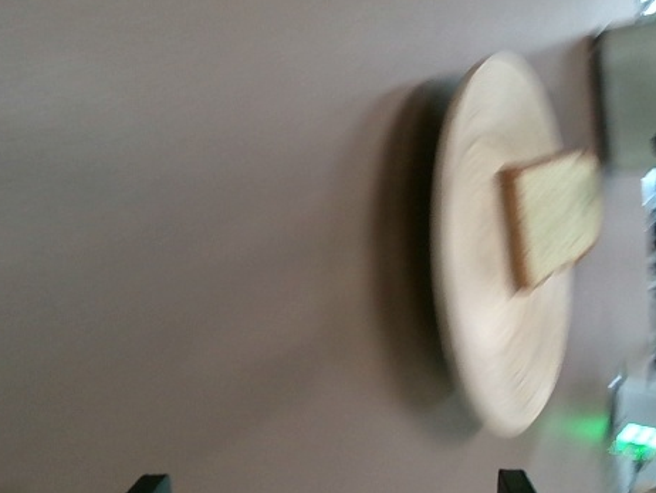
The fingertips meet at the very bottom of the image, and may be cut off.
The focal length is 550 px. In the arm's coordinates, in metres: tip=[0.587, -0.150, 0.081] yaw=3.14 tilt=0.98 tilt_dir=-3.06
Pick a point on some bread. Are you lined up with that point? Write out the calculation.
Bread: at (553, 193)
Where the gripper would land if it went straight down: (157, 435)
Error right in the image: about 0.417 m
Error up in the image: about 0.131 m
Image right, in the arm's axes = (cos(yaw), sin(yaw)) = (cos(3.14), sin(3.14)) = (-1.000, 0.002)
Image up, in the arm's axes = (-sin(yaw), cos(yaw)) = (-0.002, -1.000)
Move = error right * image right + error up * image up = 0.417 * (-1.000, 0.002) + 0.131 * (-0.002, -1.000) = (-0.417, -0.130) m
New position = tip + move = (0.587, -0.150) + (-0.417, -0.130) = (0.170, -0.280) m
Length of the move = sqrt((-0.417)^2 + (-0.130)^2) = 0.437 m
Lined up (within 0.02 m)? 0.437 >= 0.02, so no
